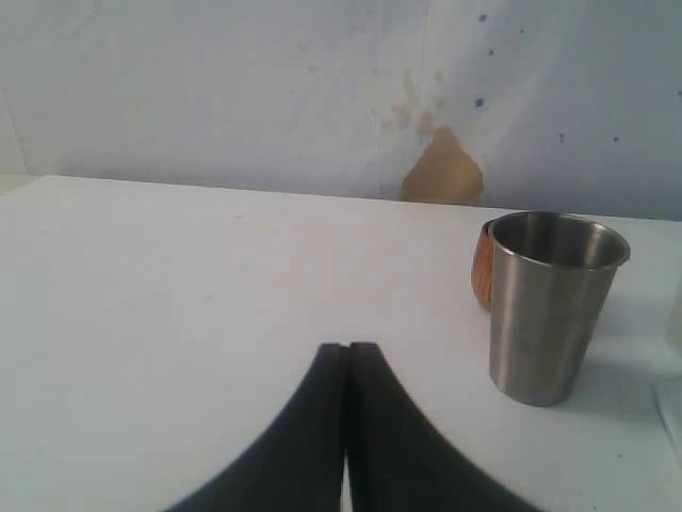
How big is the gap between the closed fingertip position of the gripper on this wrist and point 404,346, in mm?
321

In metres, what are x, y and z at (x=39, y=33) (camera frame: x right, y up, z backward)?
(-0.401, 0.267, -0.711)

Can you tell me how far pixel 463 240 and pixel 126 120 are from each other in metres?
0.49

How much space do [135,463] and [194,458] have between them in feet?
0.11

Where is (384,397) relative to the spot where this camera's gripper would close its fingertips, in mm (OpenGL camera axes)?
(6, 4, 30)

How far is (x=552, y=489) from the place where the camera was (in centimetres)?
31.2

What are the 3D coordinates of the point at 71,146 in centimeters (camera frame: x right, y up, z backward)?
(-39.3, 12.6, -77.9)

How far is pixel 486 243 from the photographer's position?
429 millimetres

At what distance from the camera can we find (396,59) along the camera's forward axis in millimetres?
658

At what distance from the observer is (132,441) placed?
1.096ft

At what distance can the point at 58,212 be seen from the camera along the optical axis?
64.8 cm

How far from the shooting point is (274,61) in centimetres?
68.1

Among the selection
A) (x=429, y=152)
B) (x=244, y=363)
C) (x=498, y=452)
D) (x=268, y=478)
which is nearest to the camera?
(x=268, y=478)

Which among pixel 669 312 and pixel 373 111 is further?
pixel 373 111

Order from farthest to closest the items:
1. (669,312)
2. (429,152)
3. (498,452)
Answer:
(429,152), (669,312), (498,452)

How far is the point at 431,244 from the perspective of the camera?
1.967 ft

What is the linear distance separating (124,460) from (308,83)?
0.50 m

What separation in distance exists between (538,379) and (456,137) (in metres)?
0.40

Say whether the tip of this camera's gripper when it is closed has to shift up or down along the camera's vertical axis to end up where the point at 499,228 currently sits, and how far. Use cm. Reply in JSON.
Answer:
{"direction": "up", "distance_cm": 3.5}

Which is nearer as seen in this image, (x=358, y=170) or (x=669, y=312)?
(x=669, y=312)

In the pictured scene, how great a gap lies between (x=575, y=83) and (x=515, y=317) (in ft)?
1.36

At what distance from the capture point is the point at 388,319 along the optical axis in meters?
0.46

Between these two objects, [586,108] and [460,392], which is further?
[586,108]

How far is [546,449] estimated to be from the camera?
0.34 meters

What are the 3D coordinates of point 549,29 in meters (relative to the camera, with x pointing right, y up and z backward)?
(0.245, 0.237, -0.618)

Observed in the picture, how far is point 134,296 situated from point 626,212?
614mm

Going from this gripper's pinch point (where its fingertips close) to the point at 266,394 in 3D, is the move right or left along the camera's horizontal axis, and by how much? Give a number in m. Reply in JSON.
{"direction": "left", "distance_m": 0.053}
